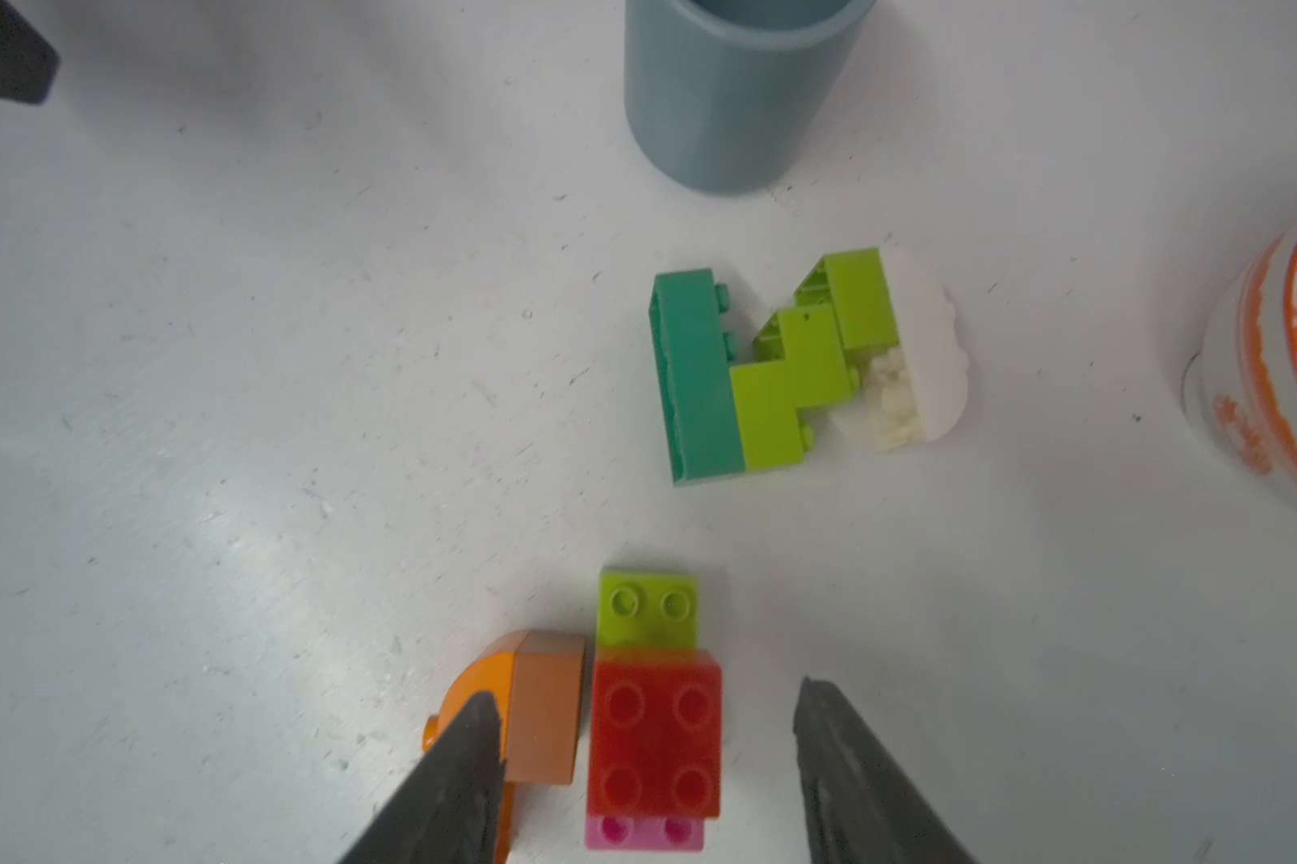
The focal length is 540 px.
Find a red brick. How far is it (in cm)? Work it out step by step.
Pixel: (655, 735)
Edge pixels: (591, 732), (721, 737)
Apparent size = √((721 − 591)² + (737 − 732)²) = 130 px
Actual size ≈ 3.1 cm
Distance from the camera = focal length × actual size / apparent size = 540 × 3.1 / 130 = 12.9 cm
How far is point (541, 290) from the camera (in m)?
0.204
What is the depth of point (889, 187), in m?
0.222
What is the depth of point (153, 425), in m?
0.187
